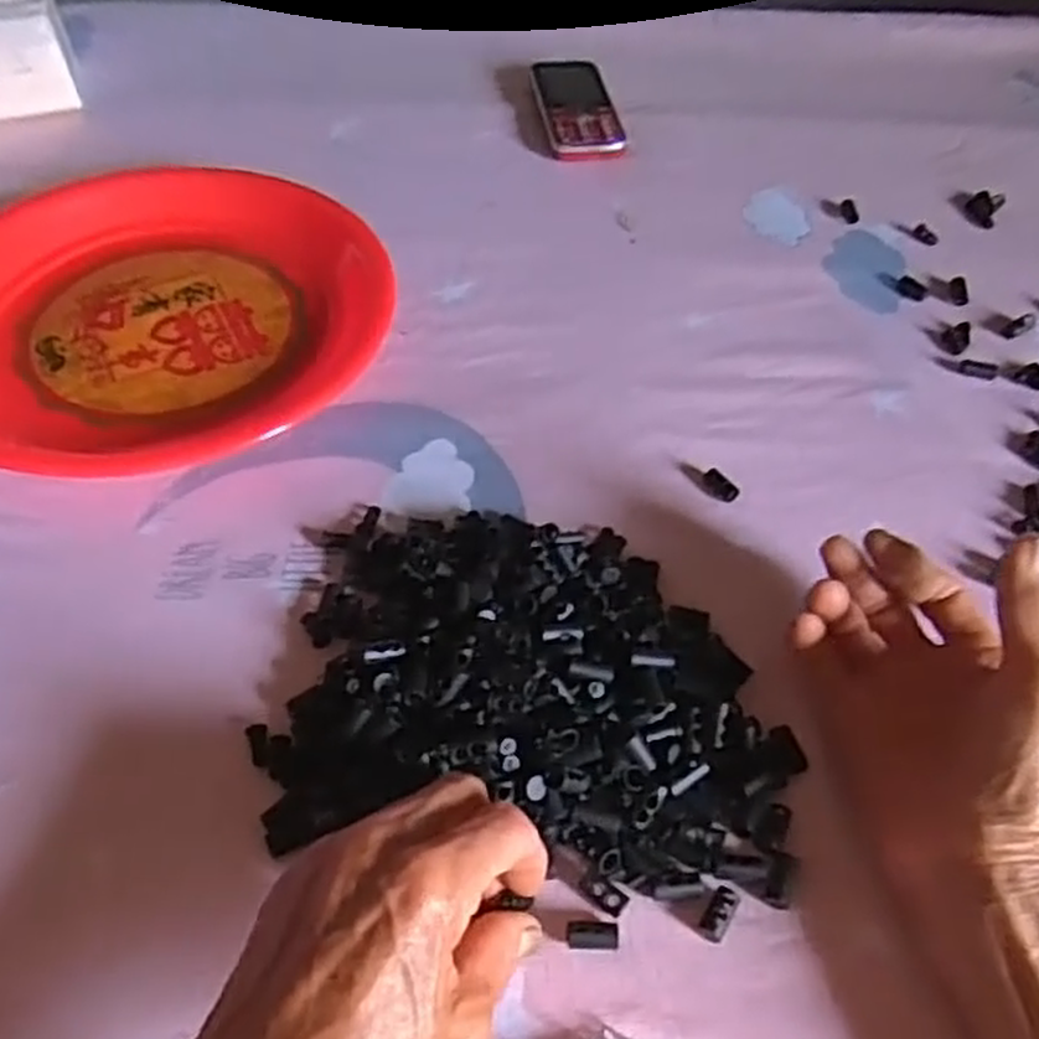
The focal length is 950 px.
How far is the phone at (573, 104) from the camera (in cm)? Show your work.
Edges: (564, 61), (593, 157)
Actual size across the line of sight ≈ 7.3 cm
Size in the image = √((593 − 564)² + (157 − 61)²) = 100 px
Depth = focal length × actual size ÷ size in the image = 950 × 7.3 ÷ 100 = 69.3 cm
